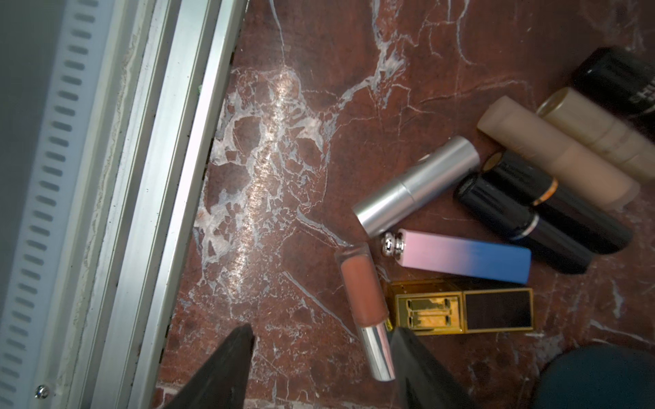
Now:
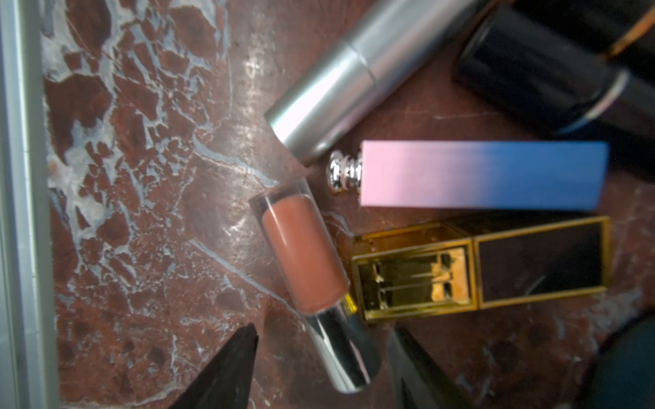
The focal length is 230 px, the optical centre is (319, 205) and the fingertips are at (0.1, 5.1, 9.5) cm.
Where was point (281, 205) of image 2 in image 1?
[354, 259]
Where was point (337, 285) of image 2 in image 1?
[383, 311]
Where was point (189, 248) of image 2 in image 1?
[281, 277]
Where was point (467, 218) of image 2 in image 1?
[460, 279]
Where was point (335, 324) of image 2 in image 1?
[379, 336]
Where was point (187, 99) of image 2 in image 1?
[297, 187]
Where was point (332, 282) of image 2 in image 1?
[379, 309]
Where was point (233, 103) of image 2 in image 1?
[325, 193]
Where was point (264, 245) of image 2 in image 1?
[332, 281]
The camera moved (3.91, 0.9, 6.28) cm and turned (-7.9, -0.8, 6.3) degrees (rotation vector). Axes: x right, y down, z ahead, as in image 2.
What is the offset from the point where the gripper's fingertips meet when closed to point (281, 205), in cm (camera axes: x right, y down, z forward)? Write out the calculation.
In image 1: (354, 259)
Lens distortion: small
Without the rotation = (354, 259) rotated by (7.9, 0.8, -6.3) degrees = (360, 222)
Disparity in x = 360 − 281 = 79 px
Pixels from centre = 360 − 319 = 41 px
Depth = (focal length × move right − pixels from centre × move ahead) ÷ disparity = (230 × 3.91 − 41 × 6.28) ÷ 79 = (899.3 − 257.48) ÷ 79 = 641.82 ÷ 79 = 8.1 cm
Right of the camera = (x − centre x) × depth ÷ focal length = (281 − 319) × 8.1 ÷ 230 = -1.3 cm
Down from the camera = (y − centre y) × depth ÷ focal length = (205 − 205) × 8.1 ÷ 230 = 0.0 cm
From the fingertips = (right, down, depth) − fingertips = (-1.3, 0.0, 8.1) − (0.1, 5.1, 9.5) = (-1.4, -5.1, -1.4) cm
Between the fingers? no
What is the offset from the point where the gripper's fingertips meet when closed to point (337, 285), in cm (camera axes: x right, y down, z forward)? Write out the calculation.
In image 1: (383, 311)
Lens distortion: small
Without the rotation = (383, 311) rotated by (7.9, 0.8, -6.3) degrees = (392, 268)
Disparity in x = 392 − 337 = 55 px
Pixels from centre = 392 − 319 = 73 px
Depth = (focal length × move right − pixels from centre × move ahead) ÷ disparity = (230 × 3.91 − 73 × 6.28) ÷ 55 = (899.3 − 458.44) ÷ 55 = 440.86 ÷ 55 = 8.0 cm
Right of the camera ≈ 0.6 cm
Down from the camera ≈ 2.6 cm
From the fingertips = (right, down, depth) − fingertips = (0.6, 2.6, 8.0) − (0.1, 5.1, 9.5) = (0.5, -2.5, -1.5) cm
Between the fingers? no
